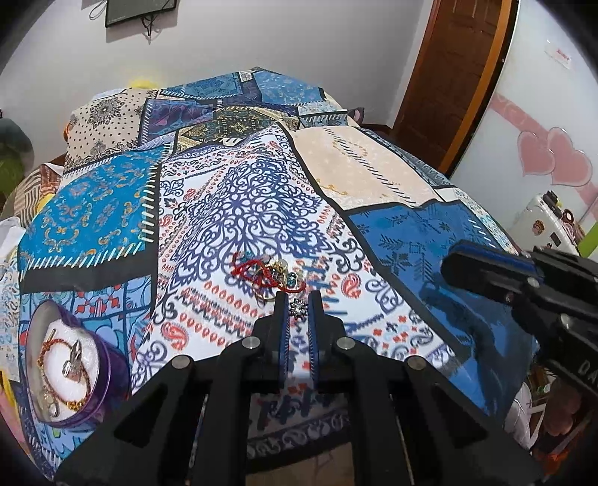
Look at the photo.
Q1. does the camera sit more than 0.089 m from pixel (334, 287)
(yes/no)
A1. yes

